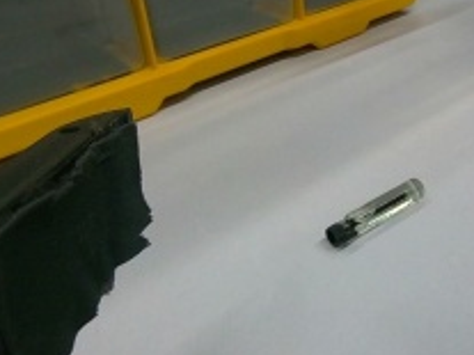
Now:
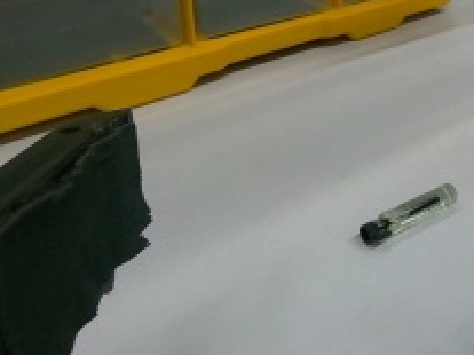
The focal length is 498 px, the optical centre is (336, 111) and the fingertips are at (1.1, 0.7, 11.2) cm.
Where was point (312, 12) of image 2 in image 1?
[275, 24]
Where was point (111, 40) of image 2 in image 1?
[71, 71]
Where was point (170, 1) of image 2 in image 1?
[128, 26]
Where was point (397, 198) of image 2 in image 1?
[363, 198]
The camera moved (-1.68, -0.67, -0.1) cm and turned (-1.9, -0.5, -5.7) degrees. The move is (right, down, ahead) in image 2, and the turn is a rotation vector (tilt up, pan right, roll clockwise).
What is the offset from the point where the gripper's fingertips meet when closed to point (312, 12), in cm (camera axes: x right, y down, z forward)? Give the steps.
Same point in image 1: (275, 24)
Lens distortion: small
Without the rotation = (275, 24) rotated by (1.9, 0.5, 5.7) degrees = (289, 2)
Shift in x = 289 - 312 = -23 px
Pixels from centre = 289 - 336 = -47 px
Depth = (focal length * move right - pixels from centre * move ahead) / shift = (498 * (-1.68) - (-47) * (-0.1)) / (-23) = (-836.64 - 4.7) / (-23) = -841.34 / (-23) = 36.6 cm
Right of the camera = (x - centre x) * depth / focal length = (312 - 336) * 36.6 / 498 = -1.8 cm
Down from the camera = (y - centre y) * depth / focal length = (12 - 111) * 36.6 / 498 = -7.3 cm
From the fingertips = (right, down, depth) - fingertips = (-1.8, -7.3, 36.6) - (1.1, 0.7, 11.2) = (-2.9, -8.0, 25.4) cm
Between the fingers? no
